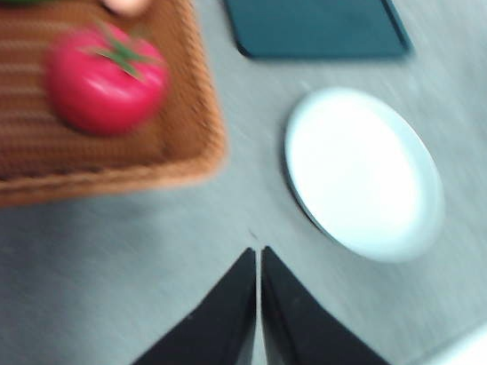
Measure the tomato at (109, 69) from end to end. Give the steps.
Physical size ≈ 7.6 cm
Edges: (81, 129), (126, 34)
Size in the image = √((126 − 81)² + (129 − 34)²) = 105 px
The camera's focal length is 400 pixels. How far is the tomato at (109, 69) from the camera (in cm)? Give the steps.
Distance from the camera = focal length × physical size / size in the image = 400 × 7.6 / 105 = 29.0 cm
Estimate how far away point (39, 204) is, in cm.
29.4
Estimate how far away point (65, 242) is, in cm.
29.1
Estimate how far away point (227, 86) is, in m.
0.409
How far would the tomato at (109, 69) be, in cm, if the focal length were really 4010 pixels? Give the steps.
Distance from the camera = focal length × physical size / size in the image = 4010 × 7.6 / 105 = 290.2 cm
